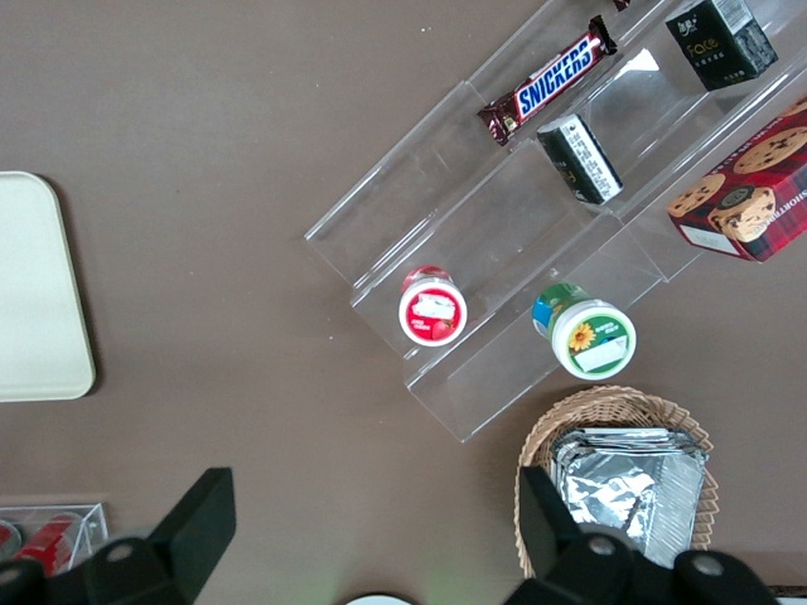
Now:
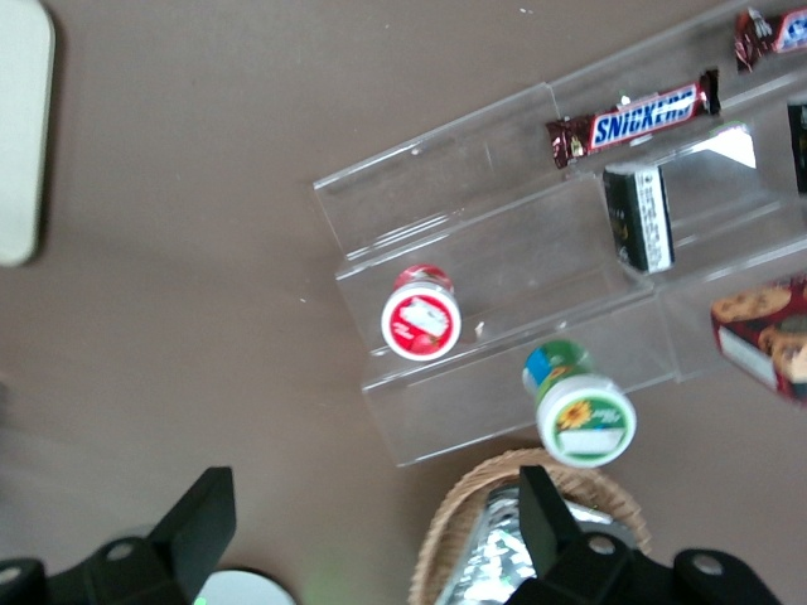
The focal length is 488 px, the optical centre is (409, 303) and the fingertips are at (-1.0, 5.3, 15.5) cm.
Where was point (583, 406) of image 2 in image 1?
[584, 327]
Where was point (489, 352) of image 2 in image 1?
[500, 316]
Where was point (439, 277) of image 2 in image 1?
[435, 272]
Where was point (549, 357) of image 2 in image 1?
[548, 301]
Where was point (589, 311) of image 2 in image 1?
[569, 252]
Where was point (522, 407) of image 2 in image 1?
[546, 353]
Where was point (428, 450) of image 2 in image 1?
[481, 420]
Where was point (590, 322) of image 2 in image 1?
[574, 261]
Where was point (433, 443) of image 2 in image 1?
[483, 412]
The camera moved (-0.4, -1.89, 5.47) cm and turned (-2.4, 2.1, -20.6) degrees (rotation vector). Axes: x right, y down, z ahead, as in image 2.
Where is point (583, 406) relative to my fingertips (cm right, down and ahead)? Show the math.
In image 1: (584, 327)
Lens distortion: small
Corrected for the turn = (584, 327) rotated by (2.4, -2.1, 20.6) degrees = (548, 363)
Disparity in y = 363 - 406 = -43 px
Pixels from centre = 363 - 303 = 60 px
Depth = (focal length × move down - pixels from centre × move ahead) / disparity = (488 × (-1.89) - 60 × 5.47) / (-43) = (-922.32 - 328.2) / (-43) = -1250.52 / (-43) = 29.1 cm
Right of the camera = (x - centre x) × depth / focal length = (583 - 409) × 29.1 / 488 = 10.4 cm
Down from the camera = (y - centre y) × depth / focal length = (406 - 303) × 29.1 / 488 = 6.1 cm
Offset = (right, down, depth) - fingertips = (10.4, 6.1, 29.1) - (-1.0, 5.3, 15.5) = (11.4, 0.8, 13.6) cm
Would closing now pinch that exact spot? no
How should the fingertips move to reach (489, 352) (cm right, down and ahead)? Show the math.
In image 1: (500, 316)
Lens distortion: small
Corrected for the turn = (500, 316) rotated by (2.4, -2.1, 20.6) degrees = (475, 324)
Disparity in y = 324 - 352 = -28 px
Pixels from centre = 324 - 303 = 21 px
Depth = (focal length × move down - pixels from centre × move ahead) / disparity = (488 × (-1.89) - 21 × 5.47) / (-28) = (-922.32 - 114.87) / (-28) = -1037.19 / (-28) = 37.0 cm
Right of the camera = (x - centre x) × depth / focal length = (489 - 409) × 37.0 / 488 = 6.1 cm
Down from the camera = (y - centre y) × depth / focal length = (352 - 303) × 37.0 / 488 = 3.7 cm
Offset = (right, down, depth) - fingertips = (6.1, 3.7, 37.0) - (-1.0, 5.3, 15.5) = (7.1, -1.6, 21.5) cm
Would closing now pinch that exact spot? no
